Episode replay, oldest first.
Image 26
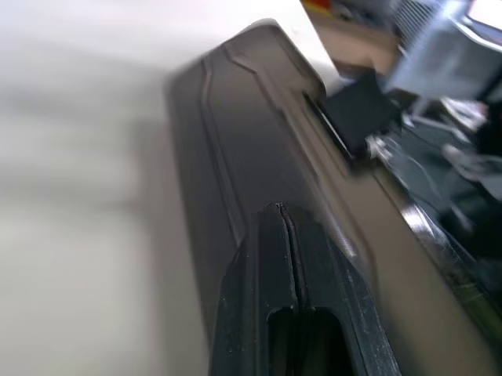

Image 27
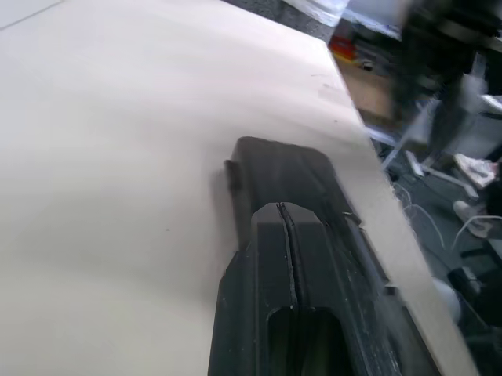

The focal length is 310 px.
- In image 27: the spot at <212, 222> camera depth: 7.7 inches
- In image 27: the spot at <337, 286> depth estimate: 2.4 inches
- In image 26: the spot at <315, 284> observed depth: 2.4 inches
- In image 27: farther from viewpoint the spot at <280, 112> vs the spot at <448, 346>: the spot at <280, 112>
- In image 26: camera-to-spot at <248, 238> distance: 2.9 inches
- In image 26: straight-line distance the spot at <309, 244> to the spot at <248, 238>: 0.6 inches
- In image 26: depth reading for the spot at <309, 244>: 2.7 inches
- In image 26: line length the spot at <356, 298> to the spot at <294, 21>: 17.5 inches
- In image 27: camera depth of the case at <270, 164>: 8.2 inches
